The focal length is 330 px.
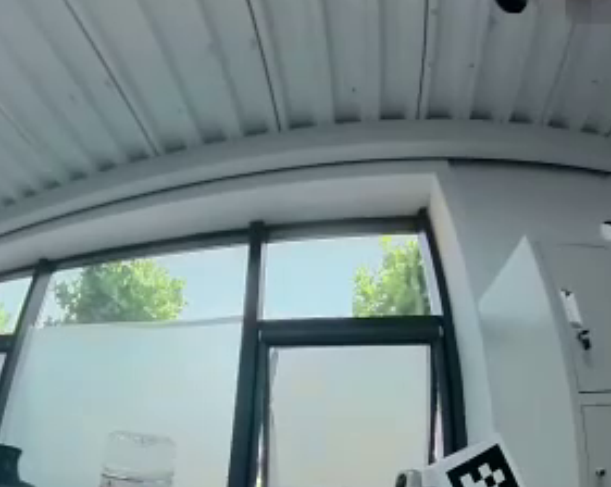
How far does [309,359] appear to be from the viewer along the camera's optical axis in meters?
1.671

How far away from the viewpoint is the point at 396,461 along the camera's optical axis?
1.376m

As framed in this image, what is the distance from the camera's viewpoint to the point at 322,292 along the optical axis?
1.893 metres

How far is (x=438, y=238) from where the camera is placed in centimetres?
187.6

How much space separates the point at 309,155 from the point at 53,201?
1757mm

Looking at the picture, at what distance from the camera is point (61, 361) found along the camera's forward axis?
169.2 cm

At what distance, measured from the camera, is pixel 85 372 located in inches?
64.52

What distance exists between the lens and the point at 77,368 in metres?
1.658

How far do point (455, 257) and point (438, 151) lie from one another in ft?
2.096

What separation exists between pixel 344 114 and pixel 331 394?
1.557 meters

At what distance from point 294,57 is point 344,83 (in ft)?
0.987

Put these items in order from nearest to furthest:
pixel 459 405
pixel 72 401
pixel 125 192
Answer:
pixel 459 405
pixel 72 401
pixel 125 192

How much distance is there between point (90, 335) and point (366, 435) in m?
1.813

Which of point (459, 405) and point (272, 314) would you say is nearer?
point (459, 405)

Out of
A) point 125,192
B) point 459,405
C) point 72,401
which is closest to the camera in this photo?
point 459,405

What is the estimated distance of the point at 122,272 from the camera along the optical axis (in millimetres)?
2115

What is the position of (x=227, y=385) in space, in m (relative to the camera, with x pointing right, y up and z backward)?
(-0.393, -0.729, -1.566)

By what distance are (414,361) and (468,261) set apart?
55.8 cm

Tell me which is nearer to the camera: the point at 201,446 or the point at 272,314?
the point at 201,446

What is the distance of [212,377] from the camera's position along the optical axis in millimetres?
1599

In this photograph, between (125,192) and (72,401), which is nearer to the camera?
(72,401)

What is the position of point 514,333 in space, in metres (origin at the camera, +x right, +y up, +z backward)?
(0.711, -0.253, -1.048)

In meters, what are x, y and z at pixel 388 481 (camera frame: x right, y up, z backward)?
(0.462, -1.090, -1.326)
